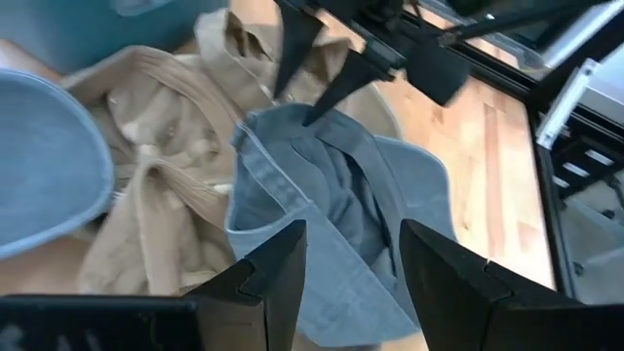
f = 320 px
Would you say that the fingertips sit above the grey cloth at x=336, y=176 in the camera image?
No.

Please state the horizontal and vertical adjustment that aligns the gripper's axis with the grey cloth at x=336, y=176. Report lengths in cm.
Right by 0.8 cm, down by 3.5 cm.

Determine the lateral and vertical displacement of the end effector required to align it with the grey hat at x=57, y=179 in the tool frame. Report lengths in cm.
Left by 19.5 cm, down by 2.1 cm.

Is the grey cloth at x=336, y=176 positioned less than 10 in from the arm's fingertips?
Yes.

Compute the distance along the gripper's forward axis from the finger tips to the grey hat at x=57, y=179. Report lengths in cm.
11.2 cm.

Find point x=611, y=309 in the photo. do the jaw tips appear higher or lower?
Higher.

